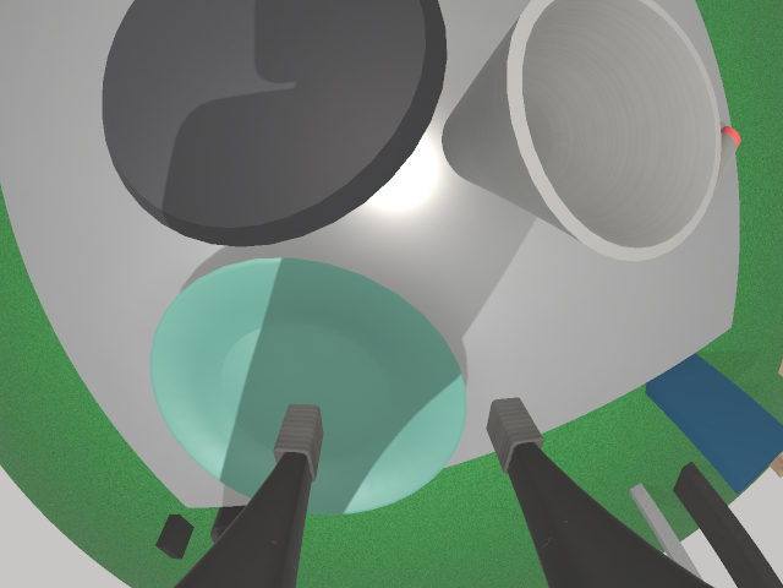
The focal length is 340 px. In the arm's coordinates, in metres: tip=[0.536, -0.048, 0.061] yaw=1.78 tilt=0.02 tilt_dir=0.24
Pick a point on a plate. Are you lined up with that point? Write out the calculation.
Plate: at (308, 354)
Spot straight below the gripper: (393, 307)
Error right in the picture ~ -0.048 m
Error up in the picture ~ -0.038 m
Picture right, in the arm's axes = (cos(yaw), sin(yaw)) = (cos(1.78), sin(1.78)) = (-0.208, 0.978)
Picture up, in the arm's axes = (-sin(yaw), cos(yaw)) = (-0.978, -0.208)
Move = error right * picture right + error up * picture up = -0.048 * (-0.208, 0.978) + (-0.038) * (-0.978, -0.208) = (0.047, -0.039) m
Target = tip + move = (0.536, -0.048) + (0.047, -0.039) = (0.583, -0.087) m
Length of the move = sqrt(0.047**2 + (-0.039)**2) = 0.061 m
Lined up (within 0.02 m)? 0.061 >= 0.02, so no
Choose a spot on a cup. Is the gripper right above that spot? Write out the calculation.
Cup: at (593, 125)
Spot straight below the gripper: (393, 307)
Error right in the picture ~ 0.071 m
Error up in the picture ~ 0.087 m
Picture right, in the arm's axes = (cos(yaw), sin(yaw)) = (cos(1.78), sin(1.78)) = (-0.208, 0.978)
Picture up, in the arm's axes = (-sin(yaw), cos(yaw)) = (-0.978, -0.208)
Move = error right * picture right + error up * picture up = 0.071 * (-0.208, 0.978) + 0.087 * (-0.978, -0.208) = (-0.100, 0.051) m
Target = tip + move = (0.536, -0.048) + (-0.100, 0.051) = (0.436, 0.003) m
Length of the move = sqrt((-0.100)**2 + 0.051**2) = 0.112 m
Lined up (within 0.02 m)? 0.112 >= 0.02, so no
